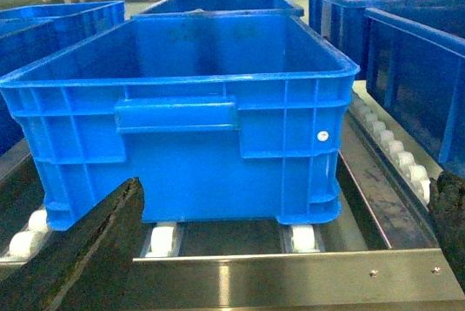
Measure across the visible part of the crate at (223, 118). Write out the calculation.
True size: about 29.1 cm
Endpoints: (21, 124), (342, 116)
Apparent size = sqrt((342 - 21)^2 + (124 - 116)^2) = 321 px
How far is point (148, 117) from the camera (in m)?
0.289
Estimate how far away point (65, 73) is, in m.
0.403
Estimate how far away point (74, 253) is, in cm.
7.0
